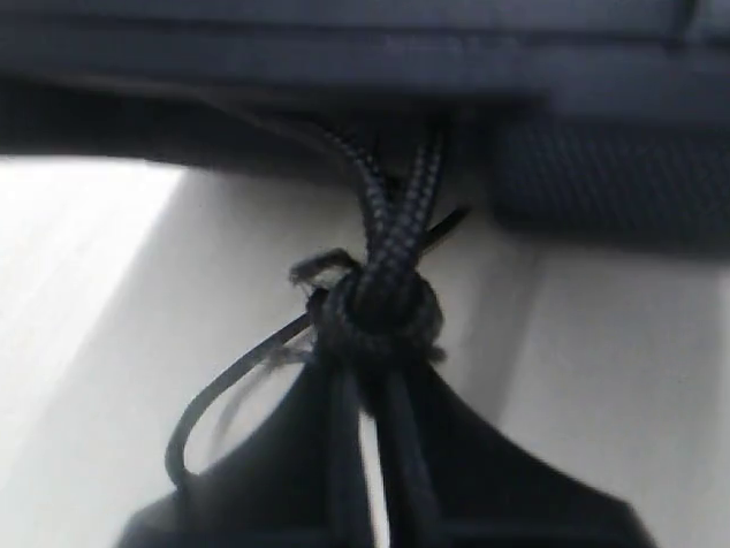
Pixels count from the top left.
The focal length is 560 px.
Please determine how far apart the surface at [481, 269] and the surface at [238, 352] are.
0.117 m.
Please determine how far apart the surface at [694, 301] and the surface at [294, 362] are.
0.168 m.
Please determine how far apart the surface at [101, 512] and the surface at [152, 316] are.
0.088 m.
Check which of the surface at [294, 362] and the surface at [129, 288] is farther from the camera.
The surface at [129, 288].
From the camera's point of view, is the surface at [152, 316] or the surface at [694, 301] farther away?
The surface at [152, 316].
